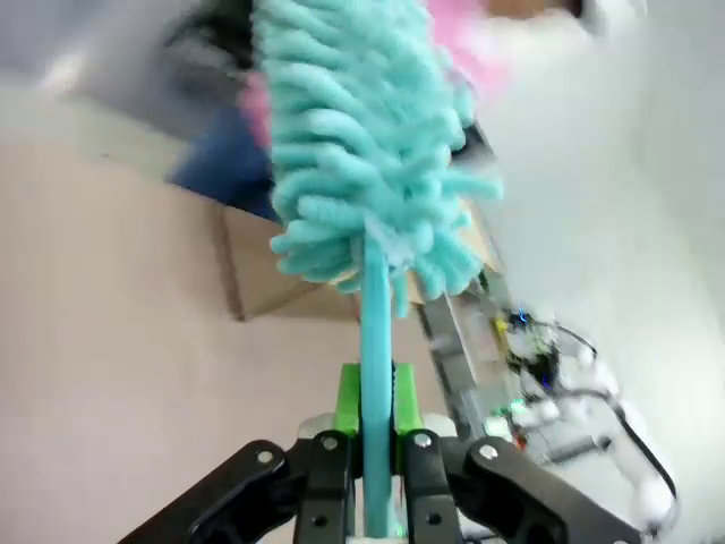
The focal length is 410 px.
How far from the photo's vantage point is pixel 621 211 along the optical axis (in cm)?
328.3

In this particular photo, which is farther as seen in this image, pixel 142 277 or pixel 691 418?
pixel 691 418

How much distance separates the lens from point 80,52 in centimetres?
121.5

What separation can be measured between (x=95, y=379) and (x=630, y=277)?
3869 millimetres

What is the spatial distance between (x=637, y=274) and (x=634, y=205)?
0.656 m

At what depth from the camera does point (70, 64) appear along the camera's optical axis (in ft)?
3.865

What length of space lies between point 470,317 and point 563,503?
258.7 centimetres

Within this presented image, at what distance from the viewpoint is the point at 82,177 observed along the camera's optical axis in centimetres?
44.6

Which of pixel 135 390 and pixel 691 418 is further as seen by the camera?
pixel 691 418

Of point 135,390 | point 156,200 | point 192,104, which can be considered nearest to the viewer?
point 135,390

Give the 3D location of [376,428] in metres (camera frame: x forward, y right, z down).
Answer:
(0.117, 0.002, 0.041)

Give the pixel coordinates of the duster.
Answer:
[364,149]

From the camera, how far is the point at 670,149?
2598 mm

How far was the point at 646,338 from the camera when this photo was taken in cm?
305.0

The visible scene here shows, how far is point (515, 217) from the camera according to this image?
3775mm

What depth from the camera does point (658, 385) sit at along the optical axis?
2928mm

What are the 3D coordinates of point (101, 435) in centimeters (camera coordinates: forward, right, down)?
(34.9, -28.5, 15.4)

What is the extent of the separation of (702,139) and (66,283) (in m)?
3.293
